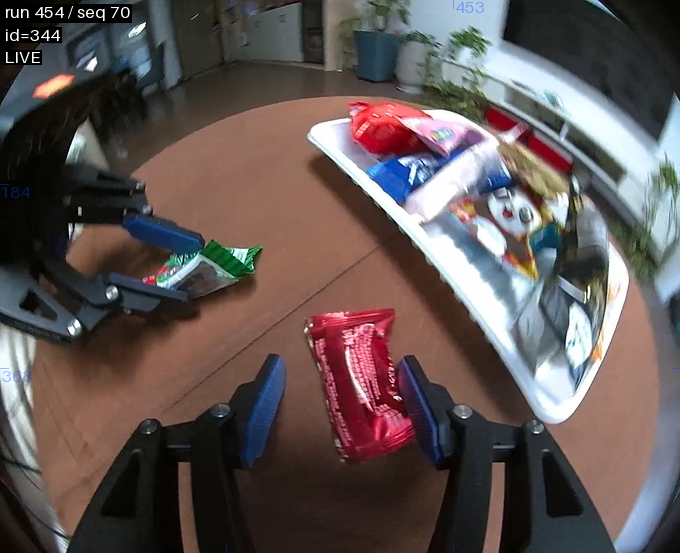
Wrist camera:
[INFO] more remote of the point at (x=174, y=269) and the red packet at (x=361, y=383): the point at (x=174, y=269)
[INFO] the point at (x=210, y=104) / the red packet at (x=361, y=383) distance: 2.56 meters
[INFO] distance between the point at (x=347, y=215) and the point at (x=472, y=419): 0.15 meters
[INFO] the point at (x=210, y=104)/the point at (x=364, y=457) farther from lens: the point at (x=210, y=104)
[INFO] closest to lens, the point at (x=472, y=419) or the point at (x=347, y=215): the point at (x=472, y=419)
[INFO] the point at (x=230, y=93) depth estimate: 1.69 meters
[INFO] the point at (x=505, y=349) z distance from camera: 0.10 meters
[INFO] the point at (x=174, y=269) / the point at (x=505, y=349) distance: 0.19 meters
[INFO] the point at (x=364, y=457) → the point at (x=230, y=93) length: 2.69 meters
